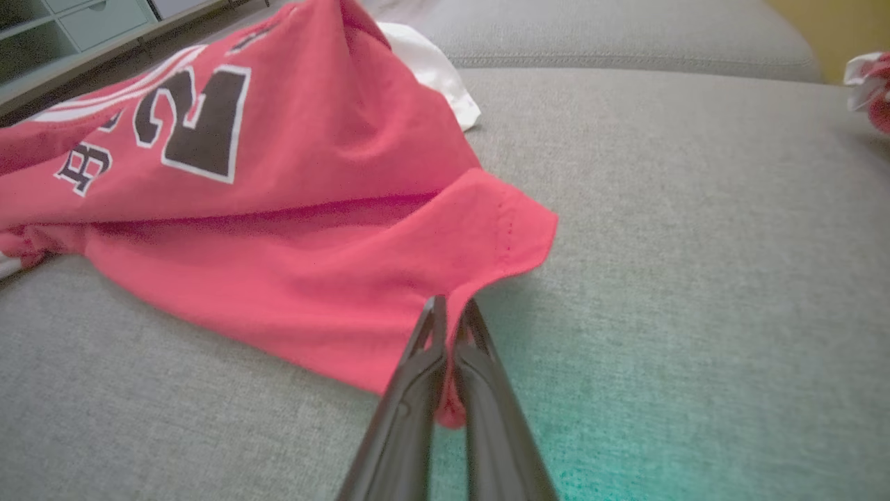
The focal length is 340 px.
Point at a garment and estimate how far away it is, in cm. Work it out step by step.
Location: (261, 181)
Edge pixels: (155, 305), (407, 68)
Span in pixels = √((407 - 155)² + (305 - 68)²) = 346 px
Physical span ≈ 13.9 cm
Depth = focal length × physical span / span in pixels = 340 × 13.9 / 346 = 13.7 cm
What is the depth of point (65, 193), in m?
0.160
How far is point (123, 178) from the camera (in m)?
0.145
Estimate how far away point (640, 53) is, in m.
0.394
